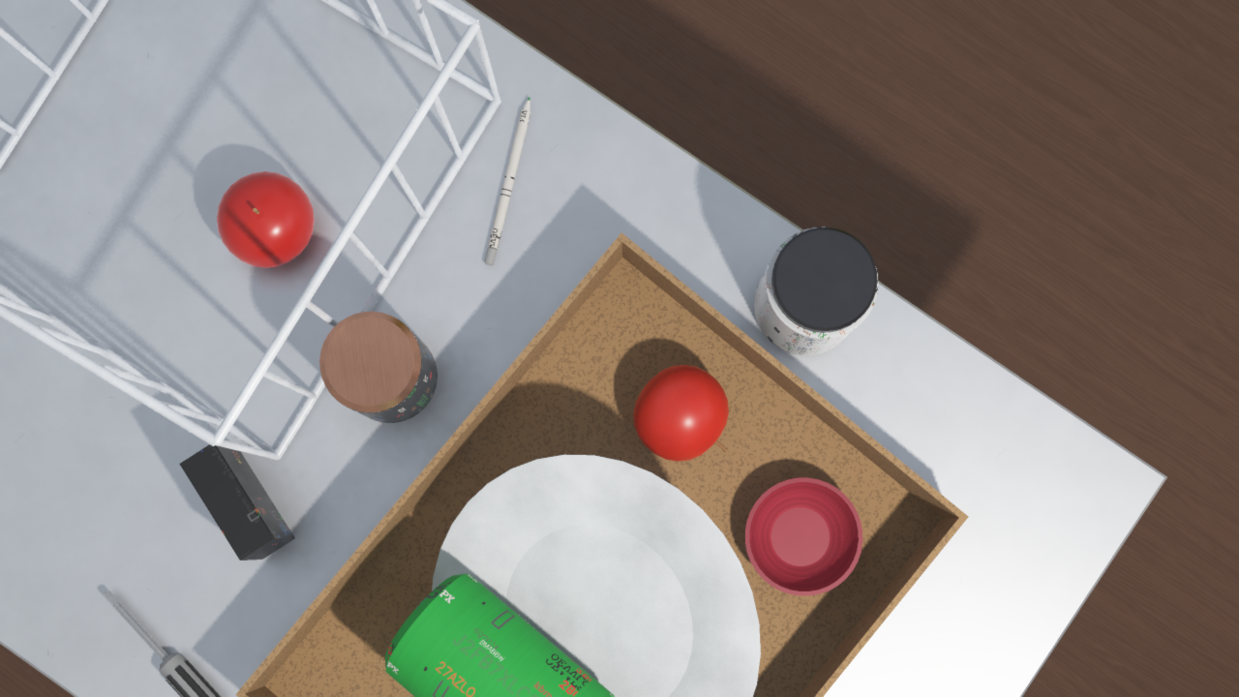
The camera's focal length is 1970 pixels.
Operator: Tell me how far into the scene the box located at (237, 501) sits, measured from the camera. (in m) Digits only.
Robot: 1.31
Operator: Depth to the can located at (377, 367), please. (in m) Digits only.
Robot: 1.28
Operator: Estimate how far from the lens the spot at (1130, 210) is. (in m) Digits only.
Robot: 2.07
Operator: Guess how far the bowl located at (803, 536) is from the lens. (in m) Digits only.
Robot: 1.38
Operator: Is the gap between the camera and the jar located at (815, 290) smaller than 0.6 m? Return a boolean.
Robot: False
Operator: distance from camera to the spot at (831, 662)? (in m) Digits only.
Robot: 1.35
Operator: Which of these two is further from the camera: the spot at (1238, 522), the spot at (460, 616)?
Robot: spot at (1238, 522)
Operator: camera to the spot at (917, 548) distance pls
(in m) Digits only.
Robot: 1.38
